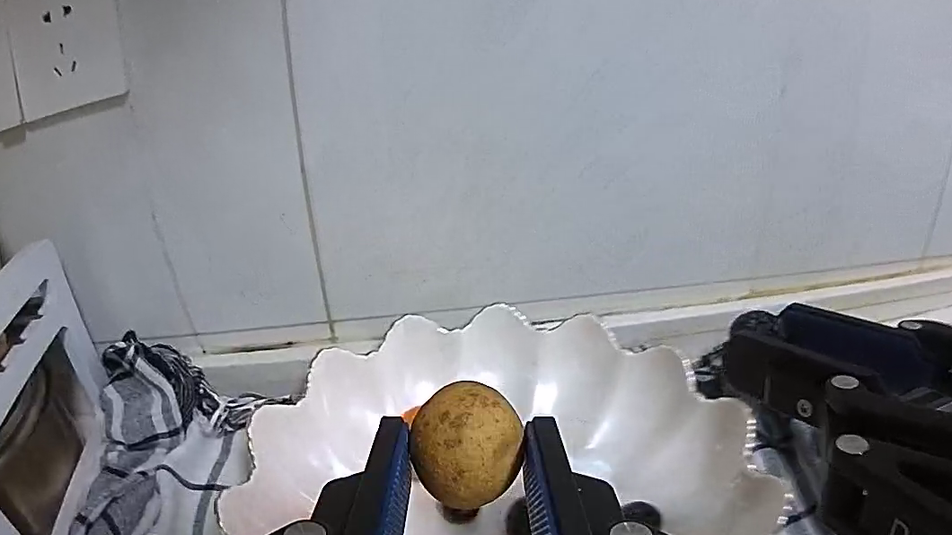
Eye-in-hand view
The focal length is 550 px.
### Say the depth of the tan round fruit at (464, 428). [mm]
108 mm

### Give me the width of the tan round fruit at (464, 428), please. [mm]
25 mm

